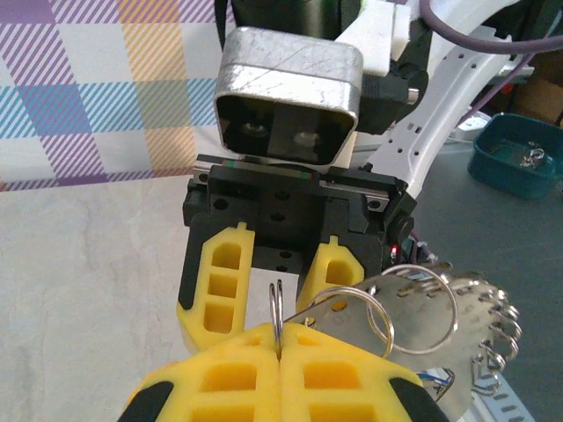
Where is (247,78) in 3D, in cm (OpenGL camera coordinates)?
(-0.8, 3.6, -9.3)

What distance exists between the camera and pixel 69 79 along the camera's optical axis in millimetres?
552

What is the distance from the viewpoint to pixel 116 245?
0.510 m

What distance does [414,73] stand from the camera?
232 mm

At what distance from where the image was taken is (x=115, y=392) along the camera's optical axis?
1.163 ft

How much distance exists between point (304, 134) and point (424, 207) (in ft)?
1.819

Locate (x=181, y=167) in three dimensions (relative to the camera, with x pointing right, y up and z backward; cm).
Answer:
(-19.2, 9.0, -69.8)

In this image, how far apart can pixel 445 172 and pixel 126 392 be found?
65.6 centimetres

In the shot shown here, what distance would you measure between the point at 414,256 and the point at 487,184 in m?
0.270

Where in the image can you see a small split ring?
(277, 303)

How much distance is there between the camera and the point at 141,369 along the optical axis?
14.72 inches

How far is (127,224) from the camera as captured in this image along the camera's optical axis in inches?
21.42

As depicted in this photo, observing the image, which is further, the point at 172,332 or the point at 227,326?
the point at 172,332

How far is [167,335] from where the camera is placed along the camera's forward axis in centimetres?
40.6

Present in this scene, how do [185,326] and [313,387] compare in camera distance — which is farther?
[185,326]

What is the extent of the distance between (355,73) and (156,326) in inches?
15.75

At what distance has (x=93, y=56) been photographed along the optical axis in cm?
53.9

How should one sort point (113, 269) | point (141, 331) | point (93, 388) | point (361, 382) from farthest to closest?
1. point (113, 269)
2. point (141, 331)
3. point (93, 388)
4. point (361, 382)
